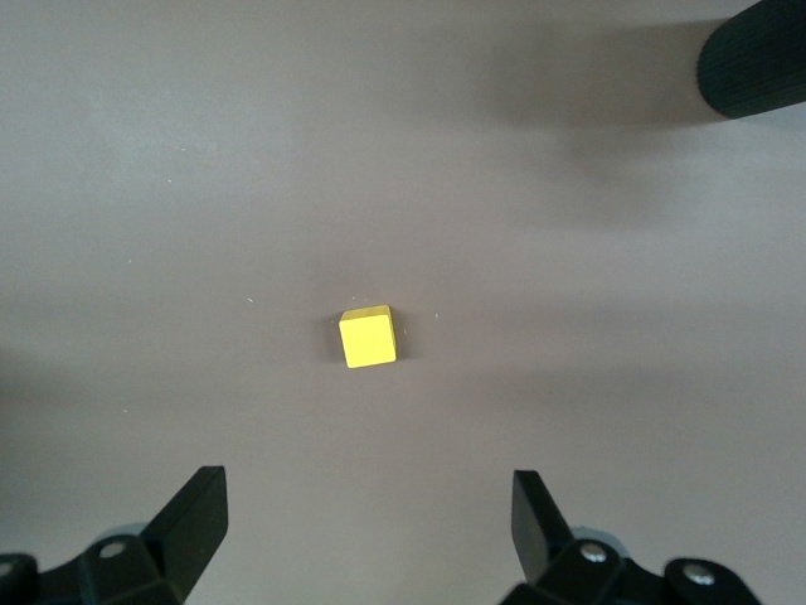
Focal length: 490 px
distance from fingertips to the yellow block? [m] Format: JSON -> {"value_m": 0.319}
